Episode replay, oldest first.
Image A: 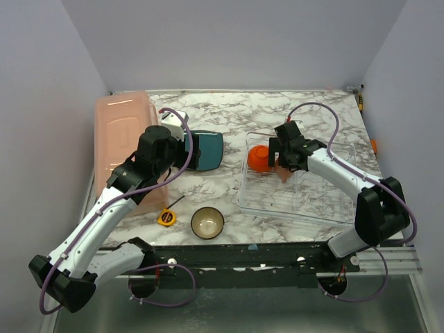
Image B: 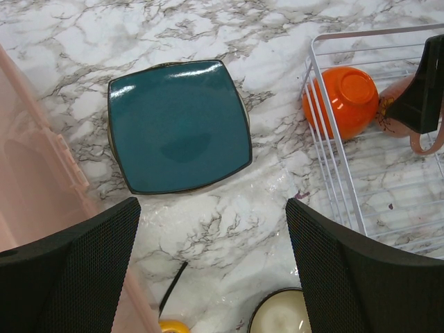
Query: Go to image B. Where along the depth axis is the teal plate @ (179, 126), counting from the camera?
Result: Estimated at 15.0 inches.
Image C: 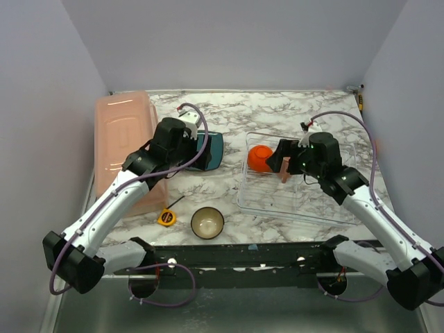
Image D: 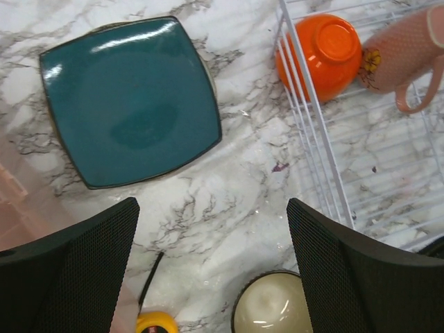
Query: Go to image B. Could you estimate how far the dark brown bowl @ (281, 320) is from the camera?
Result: It's roughly 14.6 inches from the lens.
